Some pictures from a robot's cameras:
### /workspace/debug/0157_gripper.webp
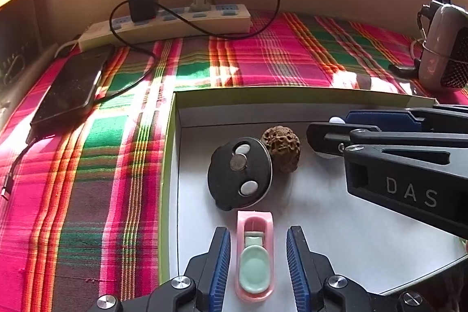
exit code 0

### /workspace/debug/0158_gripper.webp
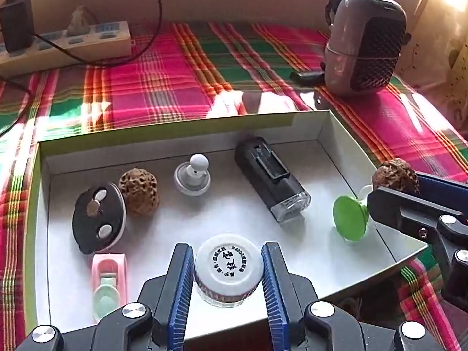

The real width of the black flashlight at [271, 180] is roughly 2.8 cm.
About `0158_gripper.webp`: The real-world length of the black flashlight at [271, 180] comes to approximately 7.0 cm.
